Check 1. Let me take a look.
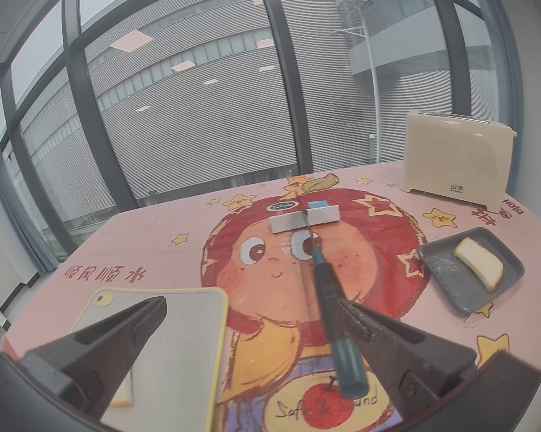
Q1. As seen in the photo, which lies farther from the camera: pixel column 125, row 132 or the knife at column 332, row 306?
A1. pixel column 125, row 132

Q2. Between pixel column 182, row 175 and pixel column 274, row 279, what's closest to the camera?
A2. pixel column 274, row 279

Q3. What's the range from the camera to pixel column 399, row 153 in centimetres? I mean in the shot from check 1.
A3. 114.7 centimetres

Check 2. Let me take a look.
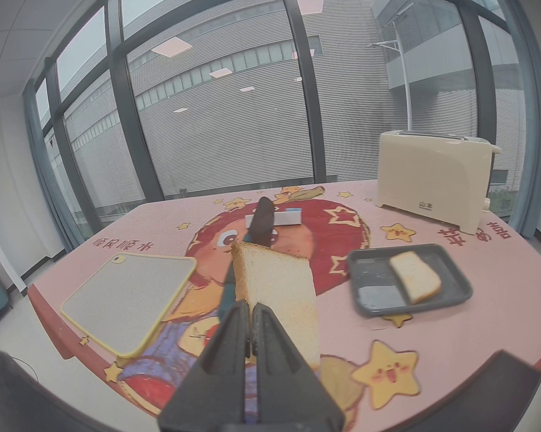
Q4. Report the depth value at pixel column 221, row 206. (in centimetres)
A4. 54.8 centimetres

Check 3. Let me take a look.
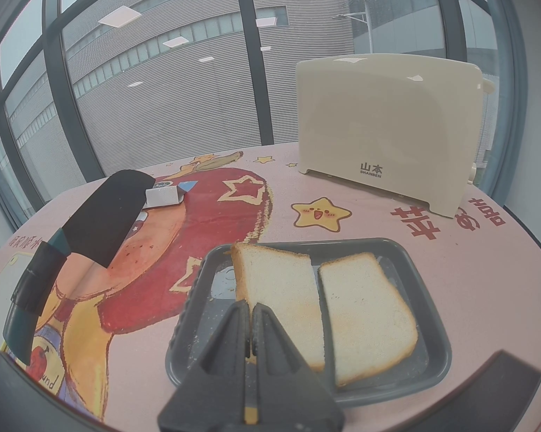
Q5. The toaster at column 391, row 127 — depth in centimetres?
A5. 16.3 centimetres

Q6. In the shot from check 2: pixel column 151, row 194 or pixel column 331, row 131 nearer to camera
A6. pixel column 331, row 131

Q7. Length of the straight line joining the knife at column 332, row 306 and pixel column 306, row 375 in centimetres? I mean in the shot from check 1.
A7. 7.0 centimetres

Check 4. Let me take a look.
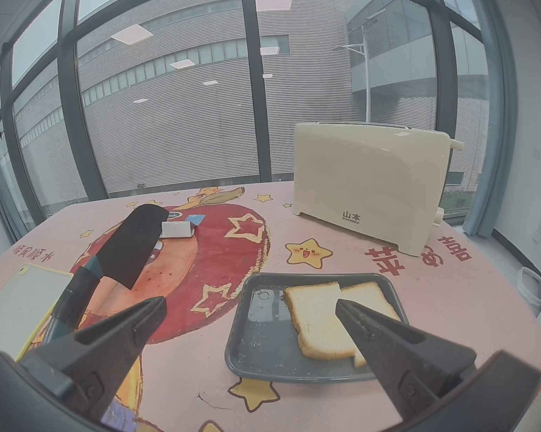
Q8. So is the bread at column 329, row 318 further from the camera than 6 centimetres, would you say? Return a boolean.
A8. true

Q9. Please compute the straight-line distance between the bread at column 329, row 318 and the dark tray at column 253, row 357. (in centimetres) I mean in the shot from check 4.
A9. 7.4 centimetres

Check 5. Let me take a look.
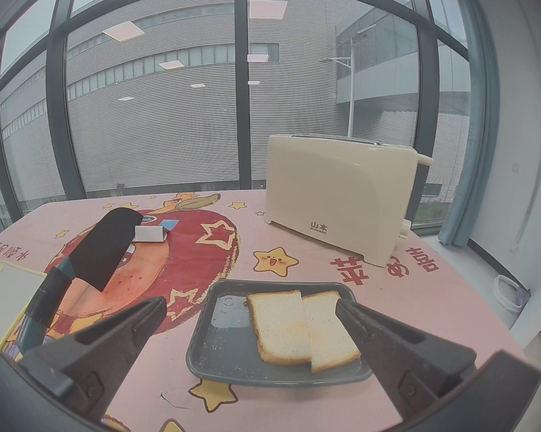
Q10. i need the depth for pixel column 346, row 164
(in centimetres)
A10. 22.4 centimetres

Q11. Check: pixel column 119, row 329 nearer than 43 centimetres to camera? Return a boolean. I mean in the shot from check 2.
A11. true

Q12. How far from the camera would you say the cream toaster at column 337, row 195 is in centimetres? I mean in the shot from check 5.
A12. 24.5 centimetres

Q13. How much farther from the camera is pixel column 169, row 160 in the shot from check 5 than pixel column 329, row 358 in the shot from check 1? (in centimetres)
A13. 96.1 centimetres

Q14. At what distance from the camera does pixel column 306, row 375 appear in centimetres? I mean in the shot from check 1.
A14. 12.7 centimetres

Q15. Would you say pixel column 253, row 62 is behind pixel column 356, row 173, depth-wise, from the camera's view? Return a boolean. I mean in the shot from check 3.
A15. true

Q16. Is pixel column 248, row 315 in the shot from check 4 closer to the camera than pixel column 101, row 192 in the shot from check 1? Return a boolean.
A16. true

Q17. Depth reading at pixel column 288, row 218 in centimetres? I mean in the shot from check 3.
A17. 19.4 centimetres

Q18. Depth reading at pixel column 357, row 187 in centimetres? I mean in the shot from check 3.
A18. 23.3 centimetres

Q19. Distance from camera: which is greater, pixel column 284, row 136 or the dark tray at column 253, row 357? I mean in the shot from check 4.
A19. pixel column 284, row 136

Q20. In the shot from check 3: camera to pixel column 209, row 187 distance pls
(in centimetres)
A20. 28.0 centimetres

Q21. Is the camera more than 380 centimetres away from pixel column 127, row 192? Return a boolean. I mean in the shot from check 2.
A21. false

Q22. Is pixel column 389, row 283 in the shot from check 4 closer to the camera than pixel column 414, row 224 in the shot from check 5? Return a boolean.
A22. true

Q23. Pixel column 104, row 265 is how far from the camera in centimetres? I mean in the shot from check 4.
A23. 15.8 centimetres

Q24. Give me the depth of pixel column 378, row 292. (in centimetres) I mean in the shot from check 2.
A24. 19.7 centimetres

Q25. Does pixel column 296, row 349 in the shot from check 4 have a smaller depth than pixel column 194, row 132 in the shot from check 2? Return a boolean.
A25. true

